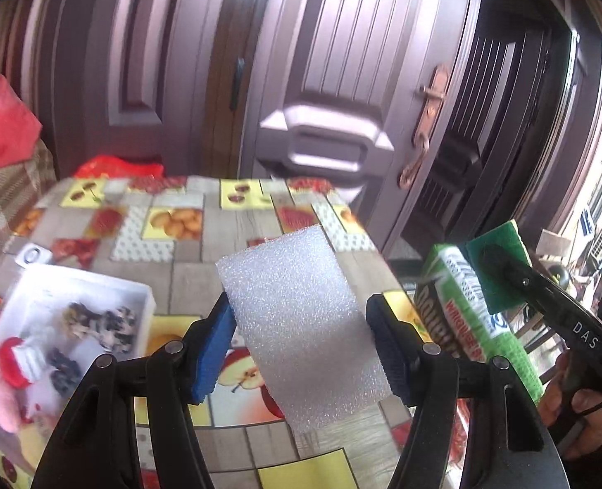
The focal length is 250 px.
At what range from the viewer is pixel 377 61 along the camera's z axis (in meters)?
0.66

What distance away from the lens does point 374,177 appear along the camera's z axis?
0.97 m

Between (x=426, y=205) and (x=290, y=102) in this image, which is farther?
(x=426, y=205)

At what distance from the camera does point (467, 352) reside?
0.44m

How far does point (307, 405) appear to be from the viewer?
93 mm

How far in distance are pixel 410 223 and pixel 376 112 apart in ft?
4.38

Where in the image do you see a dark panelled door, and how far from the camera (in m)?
[325, 92], 0.721 m

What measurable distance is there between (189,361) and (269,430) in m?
0.23

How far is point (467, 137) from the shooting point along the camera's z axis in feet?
4.40

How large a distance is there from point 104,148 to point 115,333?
797mm

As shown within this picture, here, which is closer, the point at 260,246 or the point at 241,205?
the point at 260,246

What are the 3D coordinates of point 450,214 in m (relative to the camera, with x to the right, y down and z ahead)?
(1.079, -0.212, 1.598)

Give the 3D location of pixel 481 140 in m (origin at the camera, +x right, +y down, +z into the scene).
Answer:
(1.184, -0.672, 1.249)

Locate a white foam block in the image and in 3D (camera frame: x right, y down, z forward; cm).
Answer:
(288,282), at (-0.5, 1.6, 10.9)

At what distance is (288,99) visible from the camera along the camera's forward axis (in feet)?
2.37

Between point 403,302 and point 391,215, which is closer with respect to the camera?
point 403,302

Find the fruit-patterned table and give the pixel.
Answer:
(189,253)

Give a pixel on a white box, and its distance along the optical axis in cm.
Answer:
[98, 284], 27.6 cm

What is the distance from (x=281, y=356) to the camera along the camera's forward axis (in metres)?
0.10

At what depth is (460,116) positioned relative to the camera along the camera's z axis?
1336mm

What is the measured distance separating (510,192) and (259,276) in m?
1.78
